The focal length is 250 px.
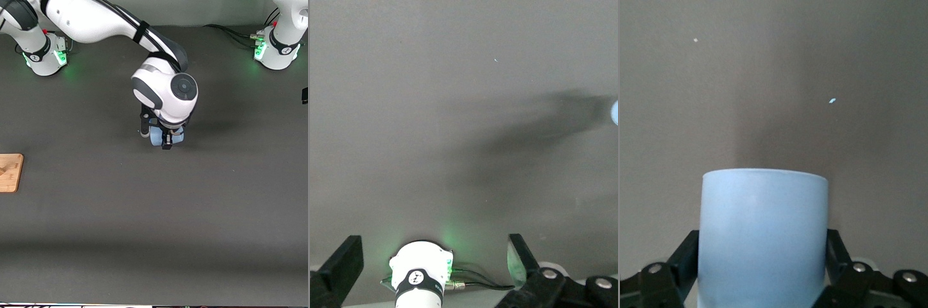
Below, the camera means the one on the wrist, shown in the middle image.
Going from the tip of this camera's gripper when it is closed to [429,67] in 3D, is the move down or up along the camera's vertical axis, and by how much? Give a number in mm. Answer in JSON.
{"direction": "up", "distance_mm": 240}

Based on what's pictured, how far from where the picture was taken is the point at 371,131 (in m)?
0.547

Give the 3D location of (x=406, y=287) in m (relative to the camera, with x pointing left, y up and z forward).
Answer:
(0.139, -0.322, 0.587)

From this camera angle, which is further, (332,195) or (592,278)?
(332,195)

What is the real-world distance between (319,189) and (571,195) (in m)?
0.657

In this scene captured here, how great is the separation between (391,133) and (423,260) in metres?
0.350

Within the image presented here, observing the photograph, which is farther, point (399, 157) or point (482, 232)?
point (482, 232)

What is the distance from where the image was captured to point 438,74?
51.0 centimetres

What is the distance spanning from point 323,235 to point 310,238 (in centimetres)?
3.9

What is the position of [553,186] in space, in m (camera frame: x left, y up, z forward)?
(-0.236, -0.088, 0.666)

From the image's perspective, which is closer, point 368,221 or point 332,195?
point 332,195

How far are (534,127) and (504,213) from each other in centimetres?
25.2

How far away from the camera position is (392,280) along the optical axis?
66.1 centimetres

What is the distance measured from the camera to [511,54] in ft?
1.677

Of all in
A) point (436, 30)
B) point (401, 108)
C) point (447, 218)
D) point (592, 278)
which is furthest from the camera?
point (447, 218)

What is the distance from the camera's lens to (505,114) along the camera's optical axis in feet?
1.855

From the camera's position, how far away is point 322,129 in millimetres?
531

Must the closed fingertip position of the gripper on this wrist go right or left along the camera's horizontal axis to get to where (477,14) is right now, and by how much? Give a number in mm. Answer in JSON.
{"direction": "right", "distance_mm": 44}

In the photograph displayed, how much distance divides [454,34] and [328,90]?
280 millimetres

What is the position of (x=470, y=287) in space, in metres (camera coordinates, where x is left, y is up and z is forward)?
(-0.020, -0.439, 0.807)

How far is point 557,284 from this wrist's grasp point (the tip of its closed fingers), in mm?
85

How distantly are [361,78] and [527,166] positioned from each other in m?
0.434

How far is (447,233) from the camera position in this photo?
0.698 metres

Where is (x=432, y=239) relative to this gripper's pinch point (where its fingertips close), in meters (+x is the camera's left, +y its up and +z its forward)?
(0.071, -0.181, 0.540)

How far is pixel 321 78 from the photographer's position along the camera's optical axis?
0.487 m

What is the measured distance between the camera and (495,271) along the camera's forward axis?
31.04 inches

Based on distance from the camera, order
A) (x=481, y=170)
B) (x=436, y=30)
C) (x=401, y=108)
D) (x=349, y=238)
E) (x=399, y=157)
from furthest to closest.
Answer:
(x=481, y=170)
(x=399, y=157)
(x=401, y=108)
(x=436, y=30)
(x=349, y=238)
